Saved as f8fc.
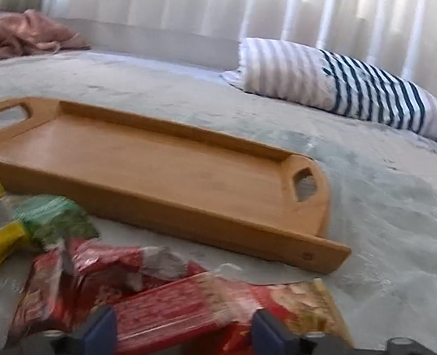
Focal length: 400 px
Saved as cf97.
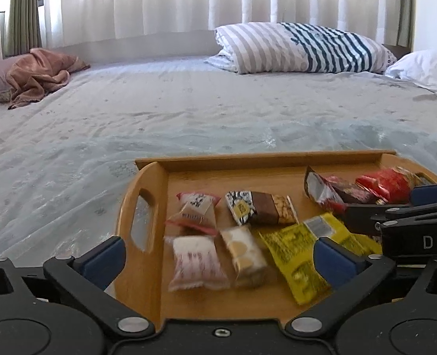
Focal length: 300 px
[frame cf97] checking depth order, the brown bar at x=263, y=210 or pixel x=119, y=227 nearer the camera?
Pixel x=119, y=227
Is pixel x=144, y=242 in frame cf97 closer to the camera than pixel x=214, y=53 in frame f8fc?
Yes
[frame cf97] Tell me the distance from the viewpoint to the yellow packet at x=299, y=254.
About 22.3 centimetres
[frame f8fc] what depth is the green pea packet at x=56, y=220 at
About 22.4 centimetres
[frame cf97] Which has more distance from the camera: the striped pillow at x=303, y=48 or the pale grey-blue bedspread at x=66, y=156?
The striped pillow
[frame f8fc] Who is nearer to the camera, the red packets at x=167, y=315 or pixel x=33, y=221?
The red packets at x=167, y=315
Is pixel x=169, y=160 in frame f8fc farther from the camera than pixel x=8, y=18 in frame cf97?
No
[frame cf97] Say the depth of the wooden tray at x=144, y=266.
About 21.5 centimetres
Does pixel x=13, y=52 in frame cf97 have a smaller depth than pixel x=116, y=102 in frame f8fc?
No
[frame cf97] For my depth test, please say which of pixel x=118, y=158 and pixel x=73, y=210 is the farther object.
Pixel x=118, y=158
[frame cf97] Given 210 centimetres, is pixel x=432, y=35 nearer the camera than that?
Yes
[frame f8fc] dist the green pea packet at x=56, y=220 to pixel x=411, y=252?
About 30.6 centimetres
